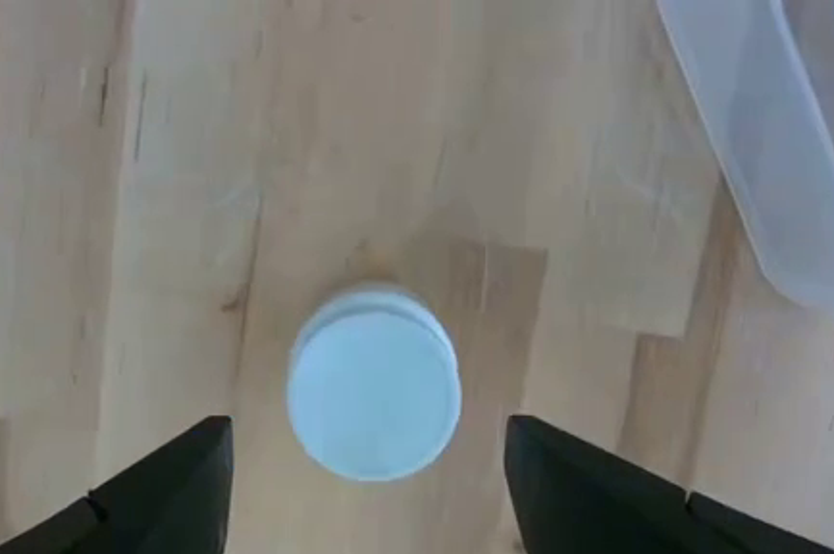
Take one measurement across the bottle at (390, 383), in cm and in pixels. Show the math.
True size: about 3.5 cm
Edge pixels: (286, 383), (459, 383)
Size in pixels = 459 - 286 = 173 px
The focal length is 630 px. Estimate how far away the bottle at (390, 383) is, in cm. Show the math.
Distance = focal length * true size / size in pixels = 630 * 3.5 / 173 = 12.7 cm
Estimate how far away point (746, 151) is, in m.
0.180
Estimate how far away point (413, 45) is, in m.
0.185
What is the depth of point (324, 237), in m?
0.196
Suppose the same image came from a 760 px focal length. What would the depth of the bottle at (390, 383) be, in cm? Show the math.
Distance = focal length * true size / size in pixels = 760 * 3.5 / 173 = 15.4 cm
